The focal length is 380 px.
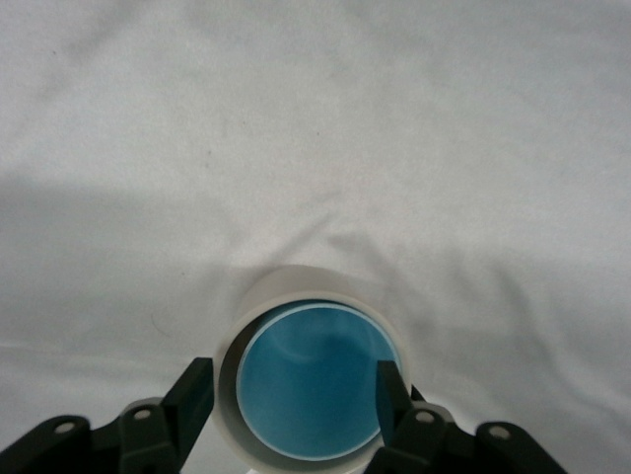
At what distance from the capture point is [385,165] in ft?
0.825

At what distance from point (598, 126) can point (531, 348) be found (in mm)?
163

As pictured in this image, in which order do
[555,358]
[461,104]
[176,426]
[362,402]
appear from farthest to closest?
[555,358]
[461,104]
[362,402]
[176,426]

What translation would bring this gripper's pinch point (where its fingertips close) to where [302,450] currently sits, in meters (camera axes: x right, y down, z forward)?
(0.003, 0.035, 0.012)

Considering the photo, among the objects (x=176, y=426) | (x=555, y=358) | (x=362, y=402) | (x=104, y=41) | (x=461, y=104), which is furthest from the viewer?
(x=555, y=358)

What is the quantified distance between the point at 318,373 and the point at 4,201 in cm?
21.6

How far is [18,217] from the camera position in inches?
9.10

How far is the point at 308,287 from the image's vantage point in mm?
207

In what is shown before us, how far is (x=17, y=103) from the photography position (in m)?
0.224

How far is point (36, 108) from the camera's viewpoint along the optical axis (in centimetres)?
22.5

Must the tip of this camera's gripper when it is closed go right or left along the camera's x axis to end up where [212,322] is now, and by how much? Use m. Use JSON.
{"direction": "left", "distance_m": 0.060}

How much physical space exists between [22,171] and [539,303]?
13.88 inches

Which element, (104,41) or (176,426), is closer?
(176,426)

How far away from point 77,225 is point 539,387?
0.339 m

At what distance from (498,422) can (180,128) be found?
22.2 centimetres

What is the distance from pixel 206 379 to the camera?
0.147m

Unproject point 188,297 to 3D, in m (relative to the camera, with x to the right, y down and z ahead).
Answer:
(-0.084, 0.037, 0.248)

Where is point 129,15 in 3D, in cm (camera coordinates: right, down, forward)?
(-11.2, -13.4, 22.5)

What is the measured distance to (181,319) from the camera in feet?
0.817

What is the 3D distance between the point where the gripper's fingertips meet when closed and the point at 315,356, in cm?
7.0

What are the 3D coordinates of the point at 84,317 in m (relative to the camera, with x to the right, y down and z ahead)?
(-0.150, 0.049, 0.242)

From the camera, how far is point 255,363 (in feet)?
0.662

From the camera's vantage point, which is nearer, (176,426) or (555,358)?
(176,426)

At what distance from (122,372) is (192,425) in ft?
0.478

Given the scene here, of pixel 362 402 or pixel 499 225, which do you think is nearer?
pixel 362 402

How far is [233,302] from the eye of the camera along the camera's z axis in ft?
0.824

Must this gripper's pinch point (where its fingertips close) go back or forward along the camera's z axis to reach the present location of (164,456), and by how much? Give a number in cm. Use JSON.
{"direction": "back", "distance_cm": 7.6}
